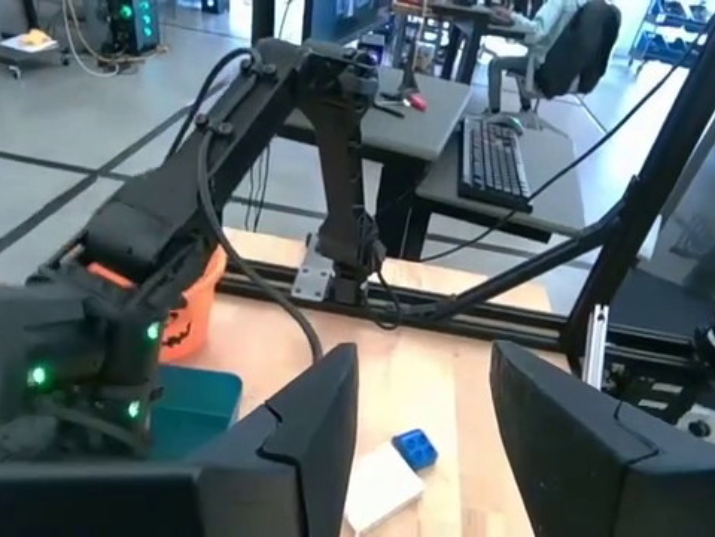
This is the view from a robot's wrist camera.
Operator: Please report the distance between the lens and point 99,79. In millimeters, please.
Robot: 3766mm.
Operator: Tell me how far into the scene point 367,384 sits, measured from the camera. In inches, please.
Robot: 25in.
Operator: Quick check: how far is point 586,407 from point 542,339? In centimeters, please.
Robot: 74cm.
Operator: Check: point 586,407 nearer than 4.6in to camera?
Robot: Yes.
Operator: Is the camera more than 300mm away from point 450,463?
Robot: Yes.
